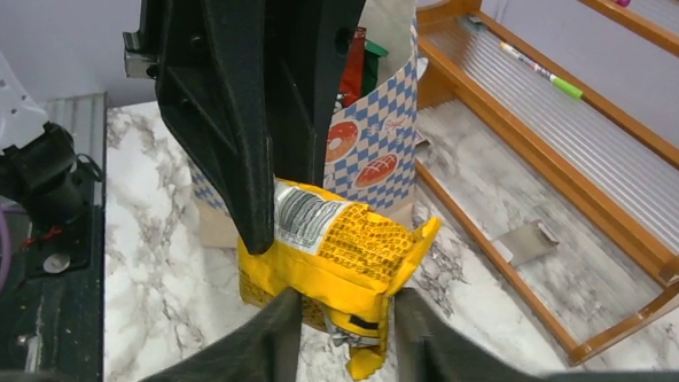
gap fingertips the small yellow packet: 2 centimetres.
